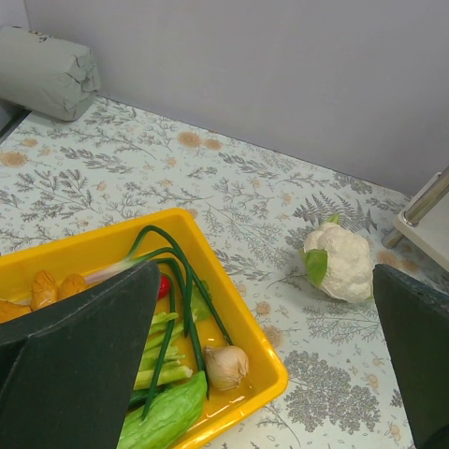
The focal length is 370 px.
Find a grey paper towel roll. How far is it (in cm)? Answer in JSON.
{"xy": [46, 74], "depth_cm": 49.7}
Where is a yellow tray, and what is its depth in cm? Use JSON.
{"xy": [5, 276], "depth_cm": 35.7}
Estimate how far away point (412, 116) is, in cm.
61.4
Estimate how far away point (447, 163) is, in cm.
67.4
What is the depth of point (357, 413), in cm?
42.9
